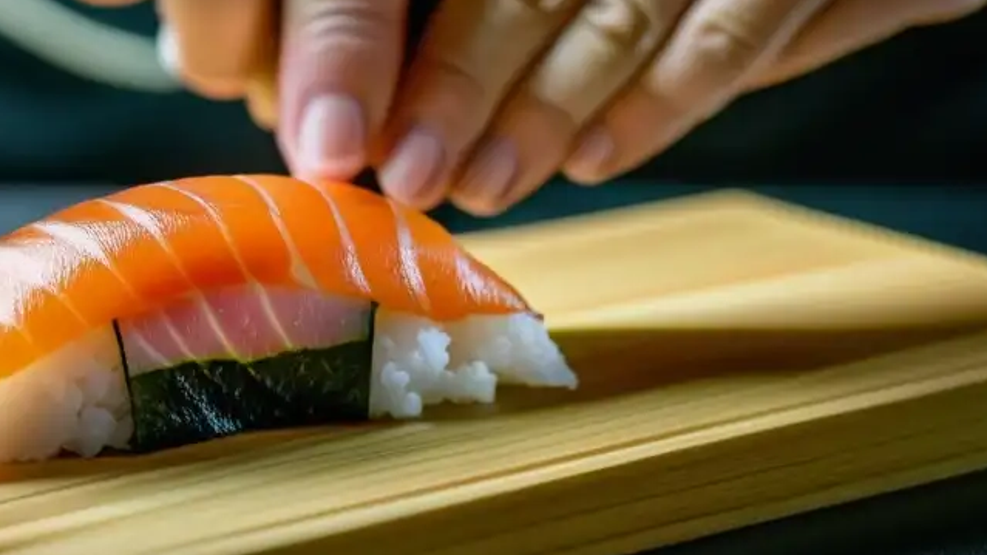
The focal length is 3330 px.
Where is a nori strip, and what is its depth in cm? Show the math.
Location: (254, 394)
Edge pixels: (133, 415), (371, 373)
Size in the image = √((371 − 133)² + (415 − 373)²) = 242 px
Real size ≈ 3.3 cm
Distance from the camera = focal length × real size ÷ size in the image = 3330 × 3.3 ÷ 242 = 45.4 cm
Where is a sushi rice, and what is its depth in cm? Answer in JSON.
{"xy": [105, 415], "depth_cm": 45.0}
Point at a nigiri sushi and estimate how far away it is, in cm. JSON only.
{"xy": [176, 333], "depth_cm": 46.2}
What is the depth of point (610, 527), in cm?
44.0
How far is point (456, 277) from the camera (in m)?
0.486
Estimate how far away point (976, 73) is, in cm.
67.0
